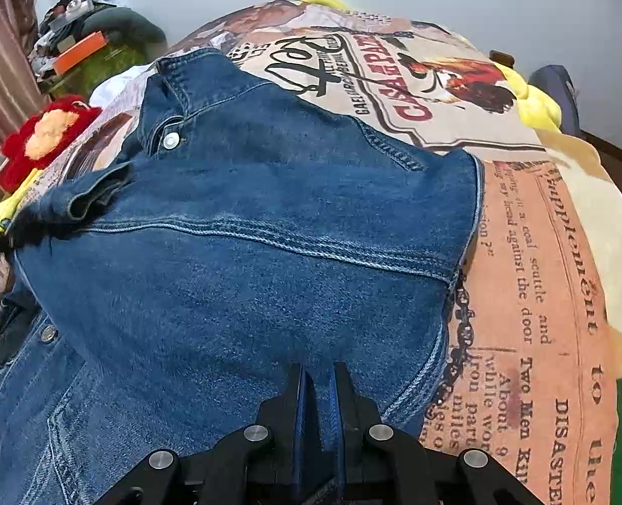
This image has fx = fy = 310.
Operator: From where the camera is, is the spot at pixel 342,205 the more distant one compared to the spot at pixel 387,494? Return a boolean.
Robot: True
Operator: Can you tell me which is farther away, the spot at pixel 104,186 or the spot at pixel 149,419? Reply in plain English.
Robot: Between the spot at pixel 149,419 and the spot at pixel 104,186, the one that lies farther from the camera is the spot at pixel 104,186.
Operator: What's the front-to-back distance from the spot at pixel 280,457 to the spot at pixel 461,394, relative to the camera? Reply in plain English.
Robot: How much farther the spot at pixel 461,394 is than the spot at pixel 280,457 from the camera: 6.6 cm.
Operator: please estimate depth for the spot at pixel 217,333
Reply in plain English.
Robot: Seen from the camera, the spot at pixel 217,333 lies at a depth of 13.4 cm.
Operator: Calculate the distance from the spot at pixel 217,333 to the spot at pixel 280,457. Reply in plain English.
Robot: Straight-line distance, the spot at pixel 217,333 to the spot at pixel 280,457: 7.9 cm.
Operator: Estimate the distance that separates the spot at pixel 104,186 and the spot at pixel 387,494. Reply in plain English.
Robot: The spot at pixel 387,494 lies at a distance from the spot at pixel 104,186 of about 29.0 cm.
